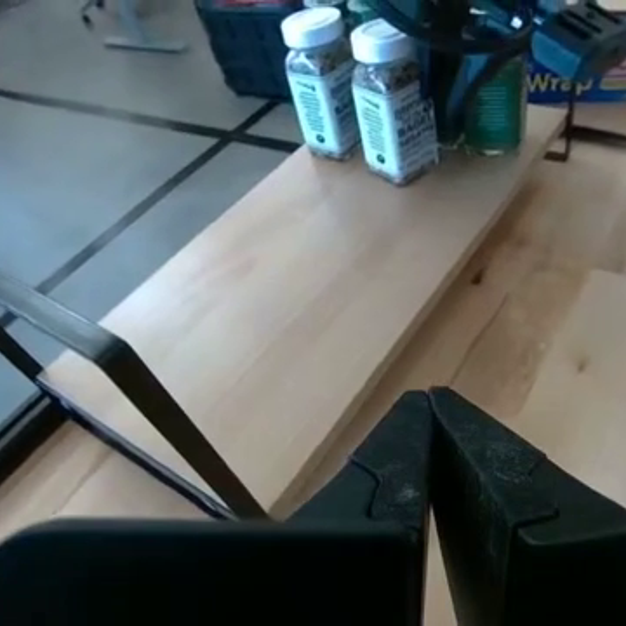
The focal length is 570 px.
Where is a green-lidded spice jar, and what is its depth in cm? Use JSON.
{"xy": [494, 120], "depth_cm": 40.9}
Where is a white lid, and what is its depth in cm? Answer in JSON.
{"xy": [383, 44], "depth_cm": 35.7}
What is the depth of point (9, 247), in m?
2.141
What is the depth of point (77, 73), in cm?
333.2
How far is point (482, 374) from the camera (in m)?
0.354
